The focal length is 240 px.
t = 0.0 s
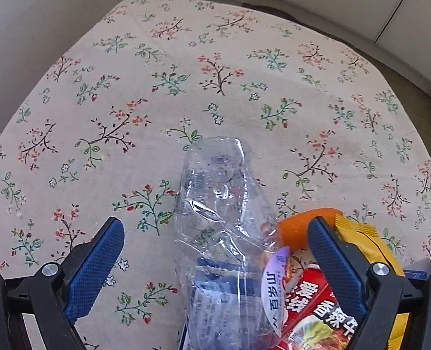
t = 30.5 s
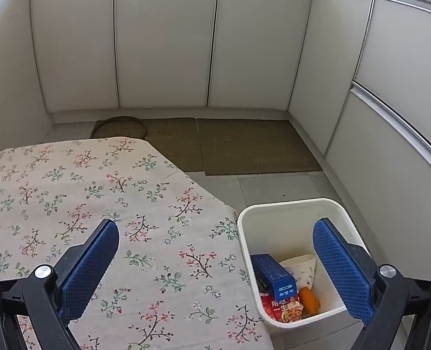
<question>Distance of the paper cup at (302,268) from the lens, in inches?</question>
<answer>Approx. 19.3 inches</answer>
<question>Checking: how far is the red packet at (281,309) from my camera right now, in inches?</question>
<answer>Approx. 17.2 inches</answer>
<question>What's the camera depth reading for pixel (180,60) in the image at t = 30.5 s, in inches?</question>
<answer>Approx. 35.9 inches</answer>
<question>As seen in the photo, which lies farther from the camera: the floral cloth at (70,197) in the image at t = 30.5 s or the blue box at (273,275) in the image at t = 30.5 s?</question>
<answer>The blue box</answer>
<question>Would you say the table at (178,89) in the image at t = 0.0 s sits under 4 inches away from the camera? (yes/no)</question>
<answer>No</answer>
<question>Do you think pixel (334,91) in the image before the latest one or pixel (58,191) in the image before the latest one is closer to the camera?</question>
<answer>Pixel (58,191) in the image before the latest one</answer>
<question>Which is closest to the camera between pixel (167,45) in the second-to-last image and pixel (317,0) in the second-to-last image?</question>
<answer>Pixel (167,45) in the second-to-last image</answer>
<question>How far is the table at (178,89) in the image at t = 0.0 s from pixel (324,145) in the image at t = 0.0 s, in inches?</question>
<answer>Approx. 6.6 inches</answer>
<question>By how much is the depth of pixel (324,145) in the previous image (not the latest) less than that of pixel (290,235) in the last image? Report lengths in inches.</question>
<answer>9.9 inches</answer>
